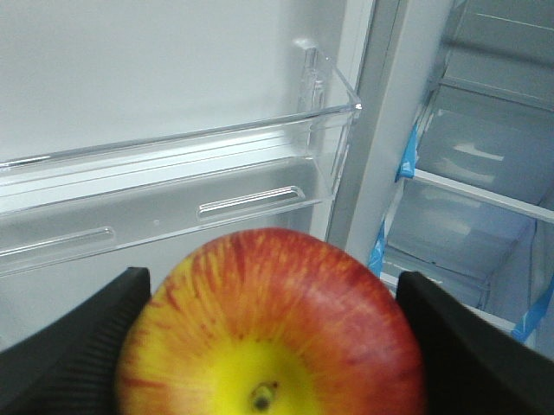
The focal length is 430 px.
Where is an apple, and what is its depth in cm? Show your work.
Location: (268, 323)
Edge pixels: (135, 321), (406, 321)
Apparent span = 406 − 135 = 271 px
Physical span ≈ 6.0 cm
Distance = focal length × physical span ÷ apparent span = 430 × 6.0 ÷ 271 = 9.5 cm
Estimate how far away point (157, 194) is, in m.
0.33
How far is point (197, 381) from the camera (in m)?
0.08
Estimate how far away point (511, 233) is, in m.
1.09
